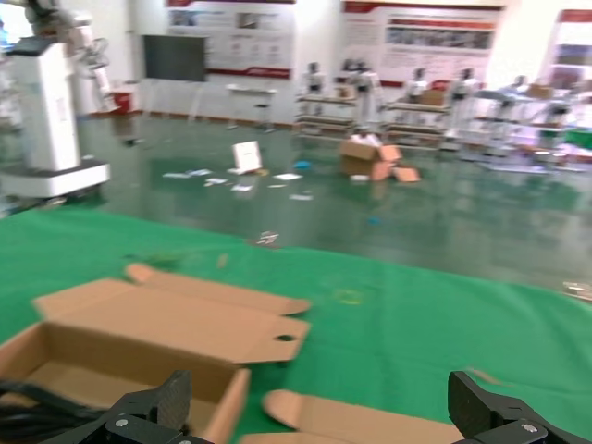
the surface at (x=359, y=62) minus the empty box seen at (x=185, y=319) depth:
4.94 m
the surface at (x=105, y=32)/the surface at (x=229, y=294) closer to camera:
the surface at (x=229, y=294)
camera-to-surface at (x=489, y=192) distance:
4.07 m
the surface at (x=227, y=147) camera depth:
5.31 m
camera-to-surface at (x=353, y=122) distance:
5.60 m
